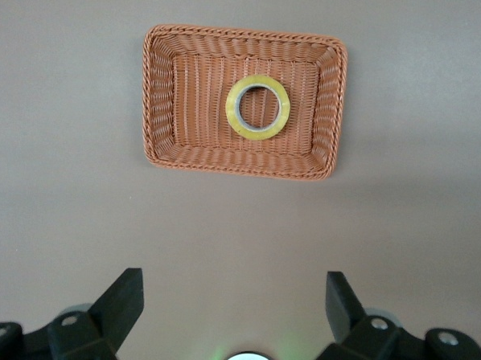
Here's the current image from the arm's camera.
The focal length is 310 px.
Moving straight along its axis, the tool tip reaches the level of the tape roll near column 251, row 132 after 15.9 inches.
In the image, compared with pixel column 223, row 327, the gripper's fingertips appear higher.
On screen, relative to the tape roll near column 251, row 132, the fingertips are lower.
